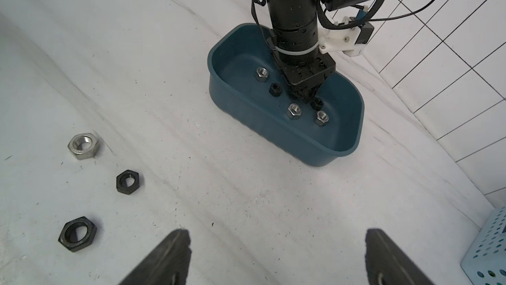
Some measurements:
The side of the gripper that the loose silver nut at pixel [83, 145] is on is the left.
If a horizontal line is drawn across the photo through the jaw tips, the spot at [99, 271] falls below it.
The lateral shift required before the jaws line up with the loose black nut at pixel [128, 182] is 0.17 m to the left.
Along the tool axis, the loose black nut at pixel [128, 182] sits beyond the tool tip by 0.13 m.
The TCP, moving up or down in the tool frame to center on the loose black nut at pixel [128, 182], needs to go 0.10 m down.
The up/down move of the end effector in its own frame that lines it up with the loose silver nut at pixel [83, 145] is 0.06 m down.
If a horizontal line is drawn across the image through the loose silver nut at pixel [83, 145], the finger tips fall below it.
